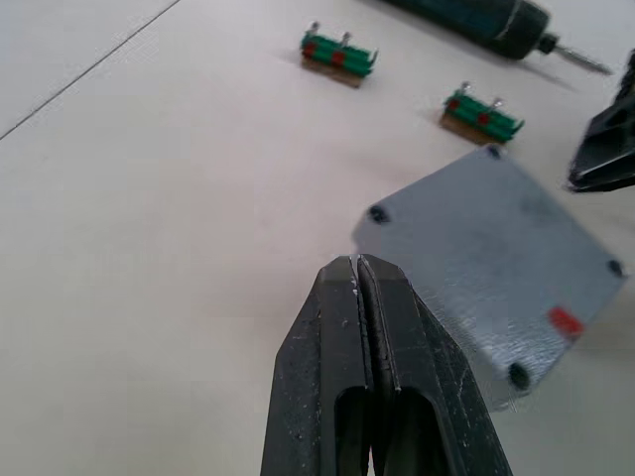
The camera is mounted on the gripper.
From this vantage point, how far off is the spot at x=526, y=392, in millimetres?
I'd say 111 millimetres.
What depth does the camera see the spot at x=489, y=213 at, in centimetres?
About 13.9 centimetres.
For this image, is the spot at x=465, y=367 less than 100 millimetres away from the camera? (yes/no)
Yes
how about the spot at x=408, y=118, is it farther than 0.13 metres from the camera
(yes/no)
Yes
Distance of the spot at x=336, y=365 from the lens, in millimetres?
The spot at x=336, y=365 sits about 61 millimetres away.
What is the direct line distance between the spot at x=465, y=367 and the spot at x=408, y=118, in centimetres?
It's about 21.9 centimetres.
